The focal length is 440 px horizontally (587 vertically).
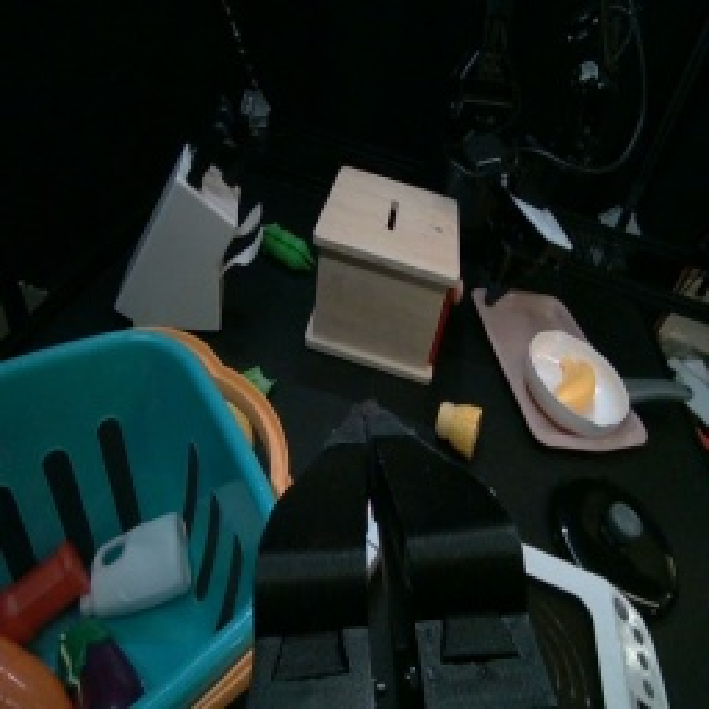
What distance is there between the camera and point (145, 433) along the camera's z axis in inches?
12.86

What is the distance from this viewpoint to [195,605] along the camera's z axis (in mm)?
330

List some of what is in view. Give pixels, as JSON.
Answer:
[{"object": "plate", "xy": [544, 372]}]

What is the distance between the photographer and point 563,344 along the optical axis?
1.899 feet

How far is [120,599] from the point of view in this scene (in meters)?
0.304

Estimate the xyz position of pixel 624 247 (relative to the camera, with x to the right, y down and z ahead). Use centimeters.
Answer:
(51.9, -15.9, 83.1)

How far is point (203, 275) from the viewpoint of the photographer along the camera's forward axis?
1.592 ft

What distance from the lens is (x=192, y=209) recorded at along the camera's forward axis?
455 millimetres

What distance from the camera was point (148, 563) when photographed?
0.313 m

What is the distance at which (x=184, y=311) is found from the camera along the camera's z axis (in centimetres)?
50.4
